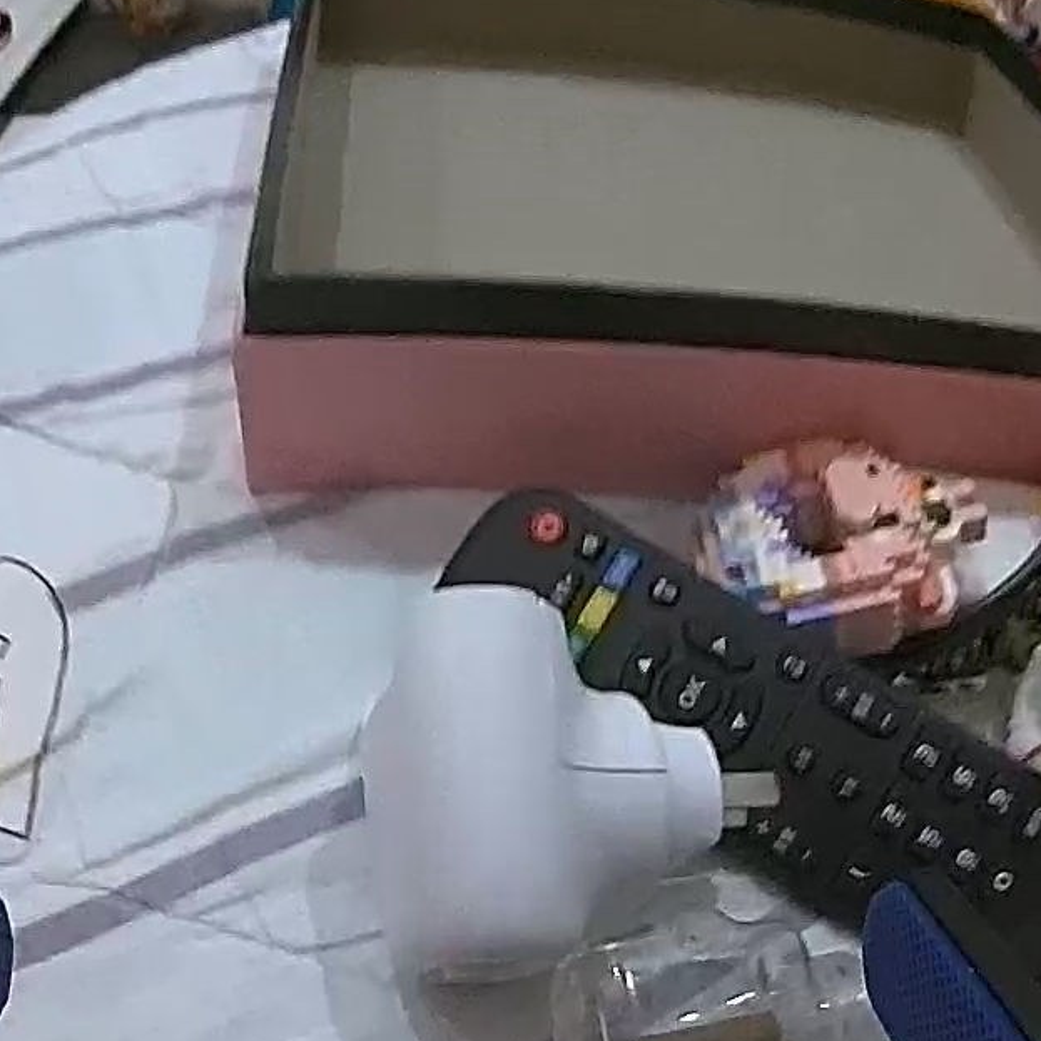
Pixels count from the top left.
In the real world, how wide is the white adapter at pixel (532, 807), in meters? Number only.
0.052
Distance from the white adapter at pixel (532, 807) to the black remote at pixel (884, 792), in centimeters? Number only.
7.9
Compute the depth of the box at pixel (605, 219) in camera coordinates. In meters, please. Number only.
0.301
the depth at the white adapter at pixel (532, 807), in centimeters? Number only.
14.3
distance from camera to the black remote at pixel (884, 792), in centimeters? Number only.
17.7
